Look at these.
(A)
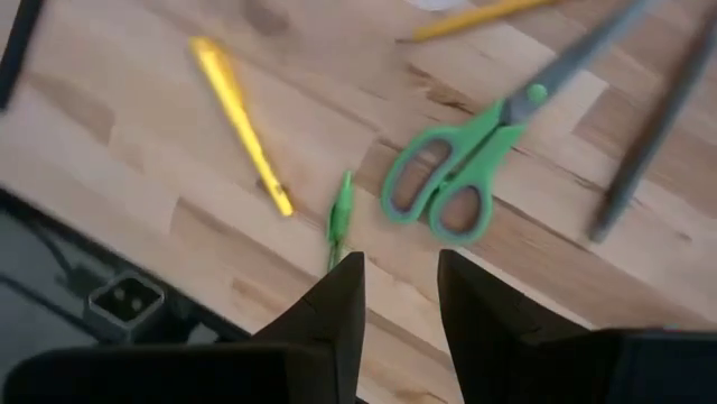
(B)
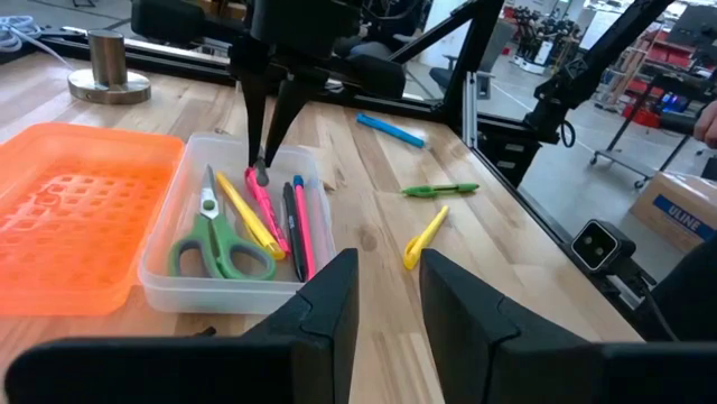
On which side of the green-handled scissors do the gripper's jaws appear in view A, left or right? Left
